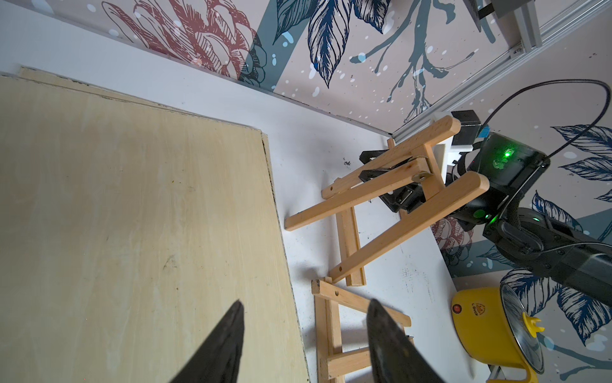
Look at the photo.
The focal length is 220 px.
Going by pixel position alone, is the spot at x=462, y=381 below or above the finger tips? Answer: Below
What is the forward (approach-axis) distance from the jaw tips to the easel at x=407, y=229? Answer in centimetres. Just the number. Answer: 14.3
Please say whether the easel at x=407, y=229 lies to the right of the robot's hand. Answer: Yes
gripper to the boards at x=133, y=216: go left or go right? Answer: left
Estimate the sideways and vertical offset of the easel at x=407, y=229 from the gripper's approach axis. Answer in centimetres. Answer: right 12.1 / down 6.7
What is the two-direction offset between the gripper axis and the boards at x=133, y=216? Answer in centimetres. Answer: left 18.6 / down 4.3
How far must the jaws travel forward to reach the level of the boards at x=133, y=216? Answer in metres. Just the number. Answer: 0.133
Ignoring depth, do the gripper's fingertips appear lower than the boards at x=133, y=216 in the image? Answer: Yes
